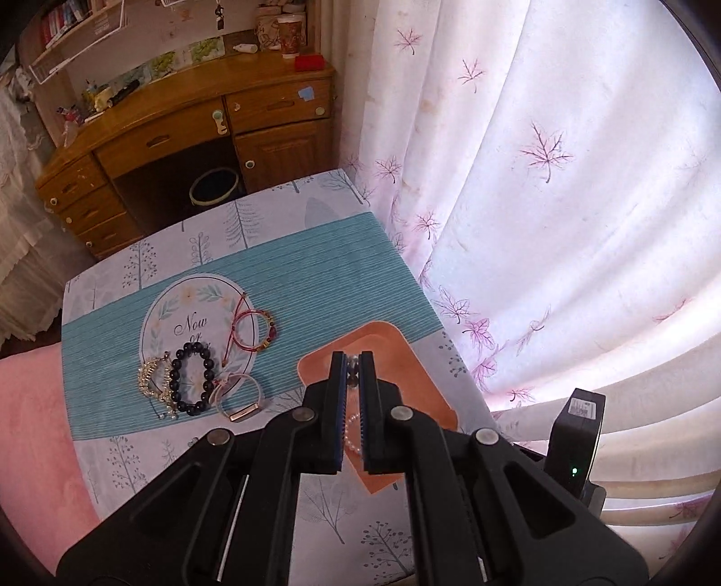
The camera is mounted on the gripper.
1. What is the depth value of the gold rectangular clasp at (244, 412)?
Around 11 in.
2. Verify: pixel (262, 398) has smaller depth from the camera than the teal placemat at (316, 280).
Yes.
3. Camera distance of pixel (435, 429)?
Around 3 in.
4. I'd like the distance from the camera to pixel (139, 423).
Around 11 in.
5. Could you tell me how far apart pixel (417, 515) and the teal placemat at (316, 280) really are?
Around 15 in.
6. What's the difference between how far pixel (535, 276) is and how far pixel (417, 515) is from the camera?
Around 12 in.
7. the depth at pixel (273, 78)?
Around 25 in.
